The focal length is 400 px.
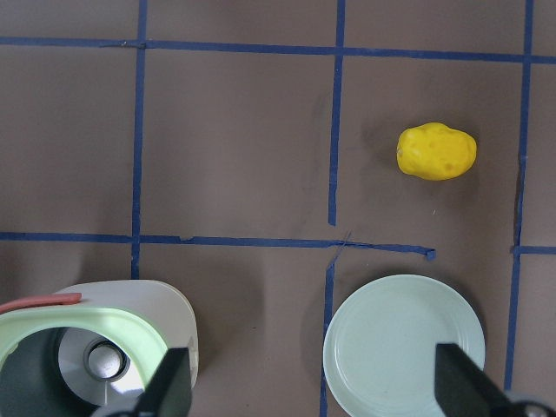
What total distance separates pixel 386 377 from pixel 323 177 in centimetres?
26.3

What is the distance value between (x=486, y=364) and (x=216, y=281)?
14.26 inches

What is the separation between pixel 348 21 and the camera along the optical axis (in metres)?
0.493

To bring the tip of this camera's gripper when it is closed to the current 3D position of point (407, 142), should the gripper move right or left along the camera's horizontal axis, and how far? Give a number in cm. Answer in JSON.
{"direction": "right", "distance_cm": 13.0}

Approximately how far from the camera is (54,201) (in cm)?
49.7

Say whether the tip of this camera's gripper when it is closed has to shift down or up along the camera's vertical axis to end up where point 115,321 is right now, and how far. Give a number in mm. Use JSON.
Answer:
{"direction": "down", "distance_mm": 36}

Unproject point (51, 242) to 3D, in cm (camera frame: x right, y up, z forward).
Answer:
(-28.9, -4.6, 49.9)

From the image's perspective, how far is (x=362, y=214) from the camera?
503 mm

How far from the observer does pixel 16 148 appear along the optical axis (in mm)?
493

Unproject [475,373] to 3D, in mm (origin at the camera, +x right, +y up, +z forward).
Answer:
(59, -51, 122)

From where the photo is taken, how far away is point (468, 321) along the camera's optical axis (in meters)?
0.493

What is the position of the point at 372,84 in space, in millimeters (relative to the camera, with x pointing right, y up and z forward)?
(110, 150, 496)

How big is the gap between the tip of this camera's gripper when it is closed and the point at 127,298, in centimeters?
27.9

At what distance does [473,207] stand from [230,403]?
0.396 metres

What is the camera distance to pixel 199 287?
0.504m

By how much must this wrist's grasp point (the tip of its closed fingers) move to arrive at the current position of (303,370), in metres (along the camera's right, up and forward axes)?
(0.015, -0.150, 0.351)

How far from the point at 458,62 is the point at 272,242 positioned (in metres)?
0.321

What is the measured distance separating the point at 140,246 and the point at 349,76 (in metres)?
0.334

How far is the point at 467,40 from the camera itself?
1.627 ft

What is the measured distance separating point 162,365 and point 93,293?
1.038 feet

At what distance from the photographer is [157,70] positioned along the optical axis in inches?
19.35

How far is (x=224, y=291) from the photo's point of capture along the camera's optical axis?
505 mm
